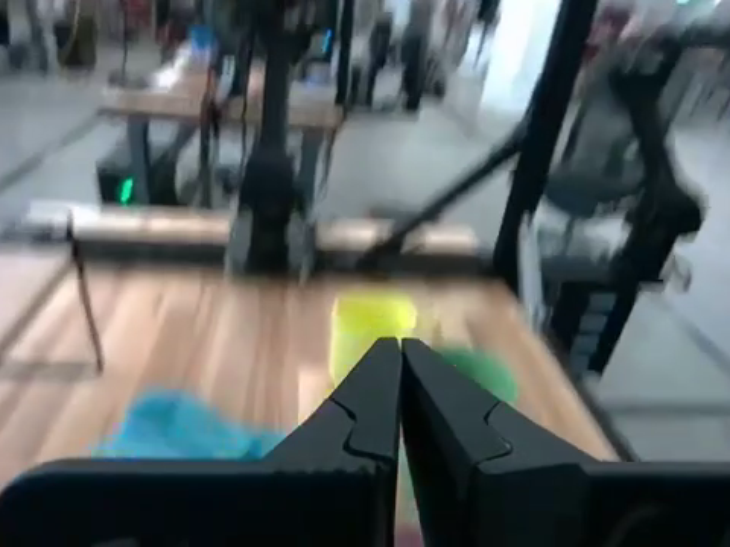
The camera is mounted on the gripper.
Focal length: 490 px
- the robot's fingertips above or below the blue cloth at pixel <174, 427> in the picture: above
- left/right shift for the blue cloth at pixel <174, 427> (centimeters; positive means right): -17.9
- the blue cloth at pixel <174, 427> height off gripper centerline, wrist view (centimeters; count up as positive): -22.0
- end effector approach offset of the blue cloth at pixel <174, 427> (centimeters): 26.8
